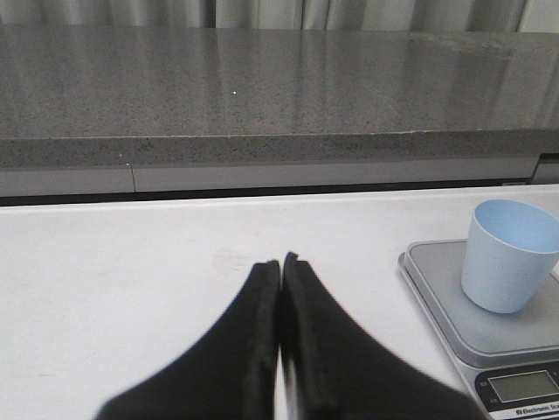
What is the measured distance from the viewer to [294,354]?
0.088 metres

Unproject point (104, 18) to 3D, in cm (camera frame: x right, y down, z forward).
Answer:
(-42.1, -41.1, 103.5)

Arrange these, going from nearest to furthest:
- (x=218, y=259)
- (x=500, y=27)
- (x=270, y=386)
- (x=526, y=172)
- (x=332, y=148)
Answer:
(x=270, y=386) → (x=218, y=259) → (x=332, y=148) → (x=526, y=172) → (x=500, y=27)

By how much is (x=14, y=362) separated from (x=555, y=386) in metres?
0.452

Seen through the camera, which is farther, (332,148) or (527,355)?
(332,148)

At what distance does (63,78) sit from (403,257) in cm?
59.0

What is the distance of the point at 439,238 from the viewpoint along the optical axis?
53.8 centimetres

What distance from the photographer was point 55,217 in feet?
1.777

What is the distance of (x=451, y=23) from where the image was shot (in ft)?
3.823

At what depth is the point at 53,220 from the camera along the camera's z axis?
537 millimetres

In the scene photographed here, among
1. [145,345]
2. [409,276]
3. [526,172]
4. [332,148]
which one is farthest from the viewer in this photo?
[526,172]

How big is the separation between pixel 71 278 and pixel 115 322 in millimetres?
85

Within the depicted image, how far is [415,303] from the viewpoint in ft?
1.460

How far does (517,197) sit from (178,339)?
1.681 feet

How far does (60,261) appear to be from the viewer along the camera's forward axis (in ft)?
1.562

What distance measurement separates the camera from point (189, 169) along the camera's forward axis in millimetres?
567

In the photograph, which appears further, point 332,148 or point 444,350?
point 332,148

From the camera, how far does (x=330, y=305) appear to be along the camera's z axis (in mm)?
93

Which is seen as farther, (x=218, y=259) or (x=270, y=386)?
(x=218, y=259)

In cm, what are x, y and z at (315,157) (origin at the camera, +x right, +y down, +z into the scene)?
(4.7, -4.5, 57.2)

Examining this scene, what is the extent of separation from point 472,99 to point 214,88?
41.3 centimetres

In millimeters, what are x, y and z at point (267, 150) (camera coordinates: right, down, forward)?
(-16, -53, 558)

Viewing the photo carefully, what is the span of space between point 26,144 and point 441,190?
1.826 ft
